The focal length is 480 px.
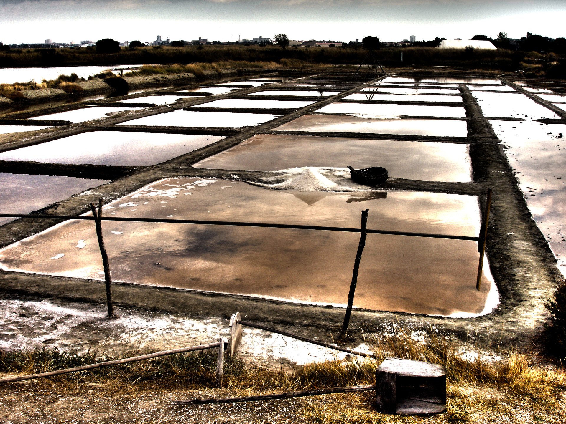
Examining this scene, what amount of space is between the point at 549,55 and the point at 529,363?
45.9 m

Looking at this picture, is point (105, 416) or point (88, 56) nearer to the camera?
point (105, 416)

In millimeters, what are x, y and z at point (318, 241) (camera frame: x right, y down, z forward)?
(402, 338, 5430)

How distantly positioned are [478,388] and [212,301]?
2163 millimetres

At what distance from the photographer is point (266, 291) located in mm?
4301

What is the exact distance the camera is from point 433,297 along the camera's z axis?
13.7 feet

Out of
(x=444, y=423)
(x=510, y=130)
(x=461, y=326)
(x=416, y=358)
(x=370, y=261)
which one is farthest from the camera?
(x=510, y=130)

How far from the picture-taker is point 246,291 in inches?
170

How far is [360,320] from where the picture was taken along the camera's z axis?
3.66 meters

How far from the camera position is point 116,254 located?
16.8ft

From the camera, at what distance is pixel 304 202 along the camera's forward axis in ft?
21.7

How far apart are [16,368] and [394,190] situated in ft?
18.0

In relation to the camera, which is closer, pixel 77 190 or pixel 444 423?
pixel 444 423

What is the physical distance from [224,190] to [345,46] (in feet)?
198

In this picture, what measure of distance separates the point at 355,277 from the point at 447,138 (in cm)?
842

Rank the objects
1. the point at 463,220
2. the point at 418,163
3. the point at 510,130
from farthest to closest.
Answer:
the point at 510,130, the point at 418,163, the point at 463,220

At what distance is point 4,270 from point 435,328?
4049 mm

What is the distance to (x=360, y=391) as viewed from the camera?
2688mm

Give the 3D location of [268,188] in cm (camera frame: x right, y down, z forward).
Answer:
(-23, -36, 731)

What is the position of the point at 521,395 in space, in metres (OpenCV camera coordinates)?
(1.31, 1.01, 2.62)

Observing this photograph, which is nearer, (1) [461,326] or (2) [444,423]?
(2) [444,423]

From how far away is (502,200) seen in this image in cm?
670

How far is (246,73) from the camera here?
105ft
